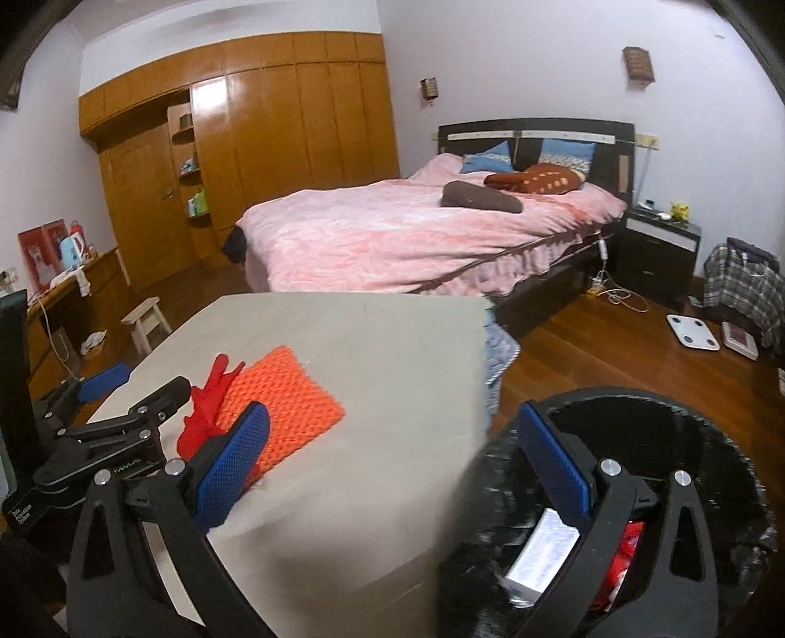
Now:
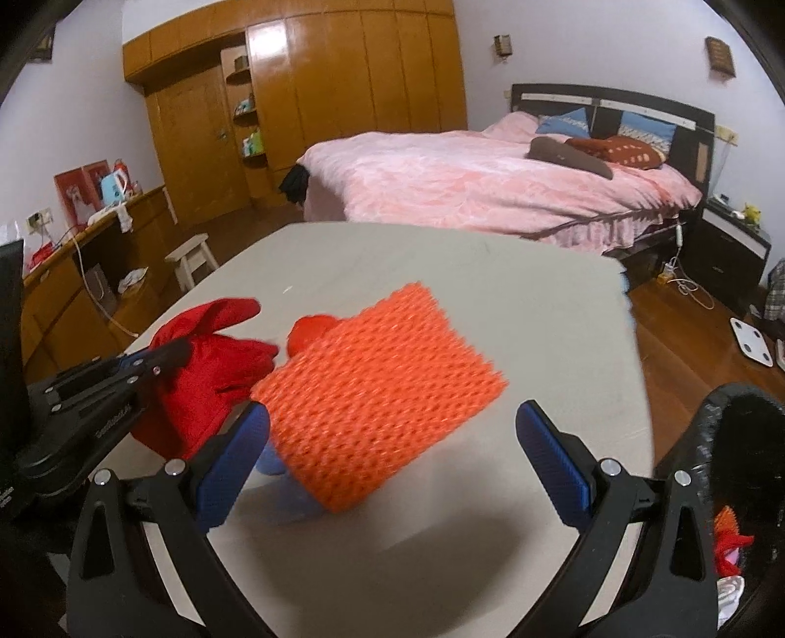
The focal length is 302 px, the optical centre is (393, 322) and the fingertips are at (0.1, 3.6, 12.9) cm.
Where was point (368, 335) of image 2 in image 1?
[246, 385]
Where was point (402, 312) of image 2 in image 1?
[270, 367]
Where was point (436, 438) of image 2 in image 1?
[289, 448]
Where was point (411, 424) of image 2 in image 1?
[272, 440]
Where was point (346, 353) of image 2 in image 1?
[233, 398]
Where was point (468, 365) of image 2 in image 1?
[315, 399]
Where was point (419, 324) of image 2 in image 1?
[282, 374]
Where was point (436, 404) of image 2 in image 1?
[290, 426]
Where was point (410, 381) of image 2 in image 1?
[272, 412]
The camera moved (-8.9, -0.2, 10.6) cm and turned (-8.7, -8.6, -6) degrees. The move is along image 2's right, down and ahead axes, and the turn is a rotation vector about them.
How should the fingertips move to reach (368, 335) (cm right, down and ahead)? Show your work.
Match in image 1: (246, 385)
Lens distortion: too large to triangulate
Estimated depth ≈ 18.4 cm
Right of the camera = (x − centre x) × depth ÷ focal length = (368 − 393) × 18.4 ÷ 302 = -1.5 cm
Down from the camera = (y − centre y) × depth ÷ focal length = (335 − 322) × 18.4 ÷ 302 = 0.8 cm
Offset = (right, down, depth) − fingertips = (-1.5, 0.8, 18.4) − (0.1, 3.6, 12.9) = (-1.6, -2.8, 5.5) cm
If I closed now, would that point be between the fingertips? no
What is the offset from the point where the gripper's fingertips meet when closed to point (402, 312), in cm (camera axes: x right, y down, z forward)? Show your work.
Match in image 1: (270, 367)
Lens distortion: too large to triangulate
Estimated depth ≈ 20.3 cm
Right of the camera = (x − centre x) × depth ÷ focal length = (402 − 393) × 20.3 ÷ 302 = 0.6 cm
Down from the camera = (y − centre y) × depth ÷ focal length = (312 − 322) × 20.3 ÷ 302 = -0.7 cm
Offset = (right, down, depth) − fingertips = (0.6, -0.7, 20.3) − (0.1, 3.6, 12.9) = (0.5, -4.3, 7.4) cm
If I closed now, would that point be between the fingertips? no
